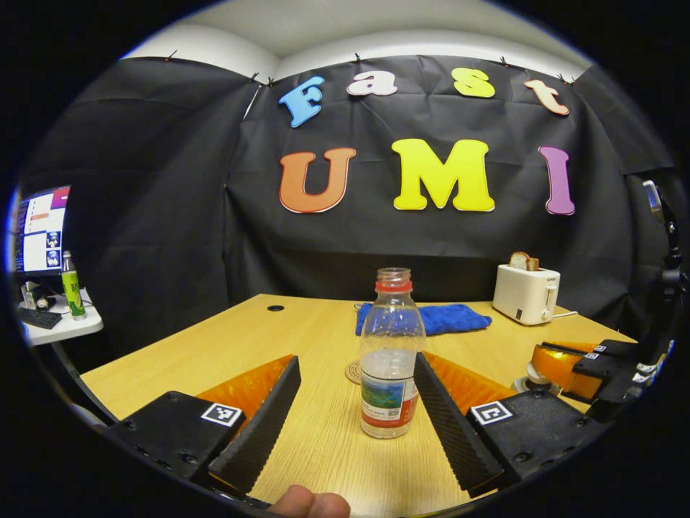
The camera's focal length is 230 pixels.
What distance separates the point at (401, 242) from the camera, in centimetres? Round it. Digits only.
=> 66
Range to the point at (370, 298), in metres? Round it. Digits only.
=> 0.71
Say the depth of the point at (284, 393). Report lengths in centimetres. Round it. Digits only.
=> 10
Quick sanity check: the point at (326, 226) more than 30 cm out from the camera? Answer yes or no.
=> yes
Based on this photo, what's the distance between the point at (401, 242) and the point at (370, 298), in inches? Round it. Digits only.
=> 9
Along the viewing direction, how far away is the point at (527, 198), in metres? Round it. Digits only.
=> 0.58
